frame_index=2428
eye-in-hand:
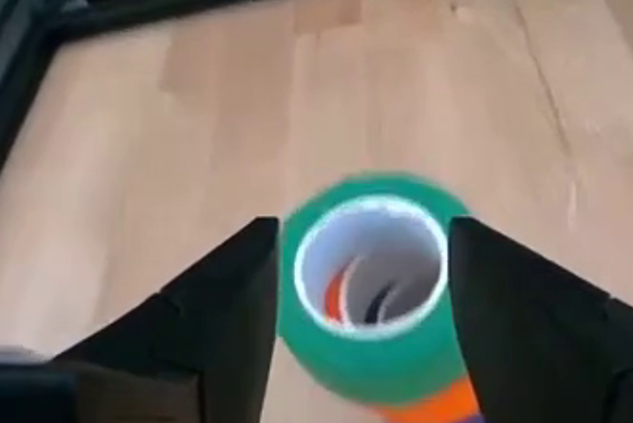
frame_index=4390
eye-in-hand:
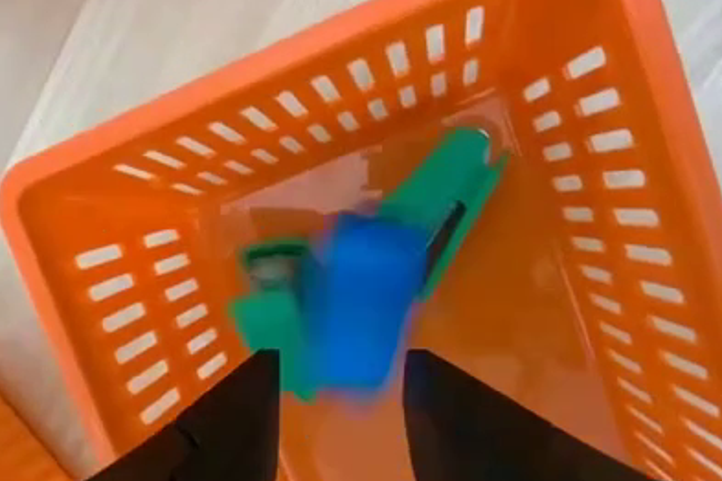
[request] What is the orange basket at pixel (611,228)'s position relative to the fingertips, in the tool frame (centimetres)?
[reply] 5.5 cm right, 2.3 cm up, 1.8 cm forward
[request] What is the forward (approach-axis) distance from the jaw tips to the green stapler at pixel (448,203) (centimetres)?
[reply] 3.2 cm
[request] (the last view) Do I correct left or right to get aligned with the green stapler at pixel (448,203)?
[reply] Right
